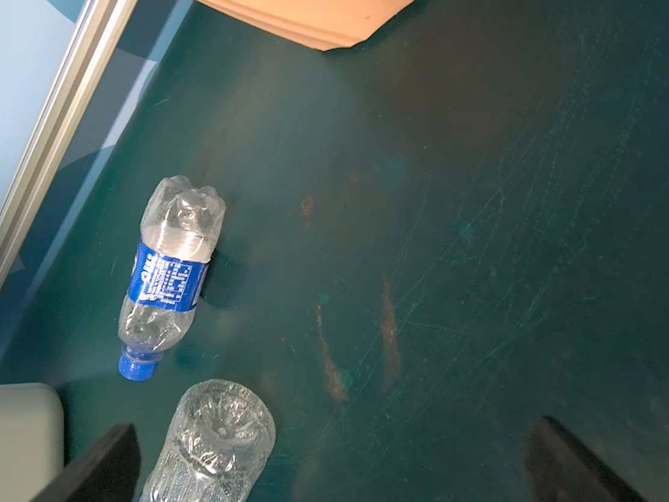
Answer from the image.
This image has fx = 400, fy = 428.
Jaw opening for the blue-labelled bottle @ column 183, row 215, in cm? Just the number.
5.0
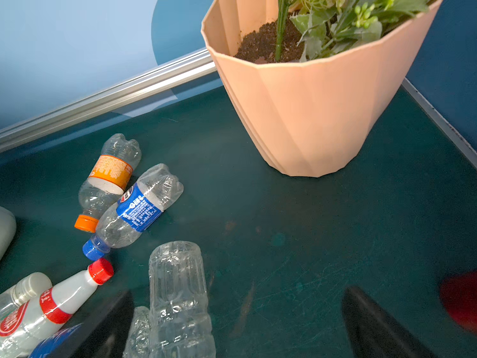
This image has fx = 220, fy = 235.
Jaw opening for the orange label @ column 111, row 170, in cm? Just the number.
3.8
